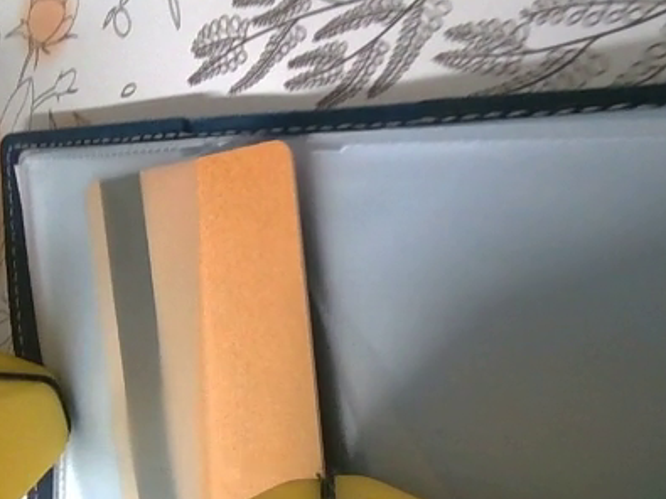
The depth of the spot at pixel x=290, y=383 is 99 mm.
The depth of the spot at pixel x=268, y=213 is 99 mm.
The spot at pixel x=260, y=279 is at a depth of 100 mm.
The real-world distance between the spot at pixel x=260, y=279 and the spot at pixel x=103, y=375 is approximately 47 mm.
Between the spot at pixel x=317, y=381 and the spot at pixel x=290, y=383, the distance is 5 mm.
